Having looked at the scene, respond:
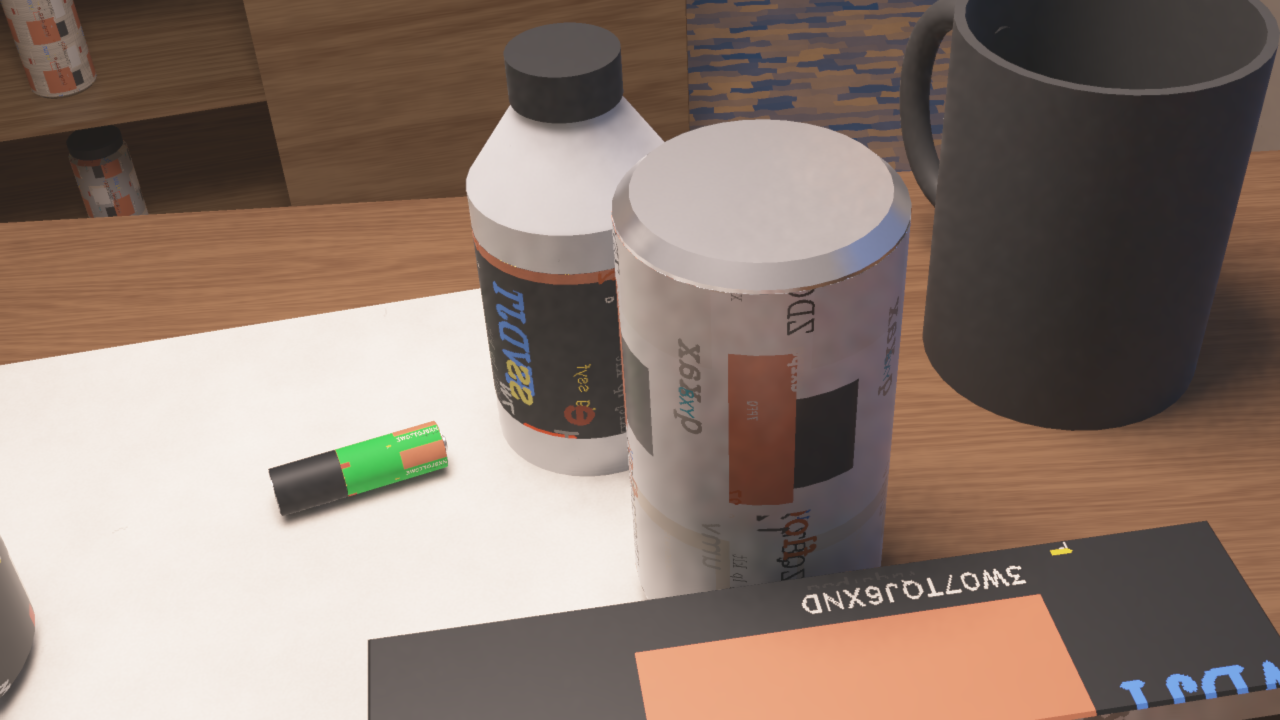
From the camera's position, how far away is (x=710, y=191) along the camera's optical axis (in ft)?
1.039

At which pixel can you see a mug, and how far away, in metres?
(1081, 194), 0.383 metres

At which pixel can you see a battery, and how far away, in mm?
(358, 467), 415 mm

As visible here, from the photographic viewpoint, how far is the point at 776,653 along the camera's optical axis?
320mm

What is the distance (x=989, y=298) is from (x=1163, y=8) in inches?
3.98

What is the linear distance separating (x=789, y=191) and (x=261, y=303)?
0.817 ft

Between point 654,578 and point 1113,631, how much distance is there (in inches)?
4.45

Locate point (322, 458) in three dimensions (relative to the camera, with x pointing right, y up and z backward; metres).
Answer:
(-0.091, -0.028, -0.415)

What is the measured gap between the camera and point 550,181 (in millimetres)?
370

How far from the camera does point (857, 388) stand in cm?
32.0

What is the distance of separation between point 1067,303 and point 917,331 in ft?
0.245

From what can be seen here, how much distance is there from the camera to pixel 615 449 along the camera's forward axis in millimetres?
419

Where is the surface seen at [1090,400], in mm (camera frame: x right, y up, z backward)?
(132, -12, -425)

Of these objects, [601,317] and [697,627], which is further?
[601,317]

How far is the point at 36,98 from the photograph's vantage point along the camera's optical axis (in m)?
1.486

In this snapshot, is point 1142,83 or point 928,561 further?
point 1142,83

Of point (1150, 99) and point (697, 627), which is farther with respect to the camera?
point (1150, 99)

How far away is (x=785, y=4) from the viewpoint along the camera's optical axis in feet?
6.790

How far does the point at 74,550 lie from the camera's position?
1.349ft
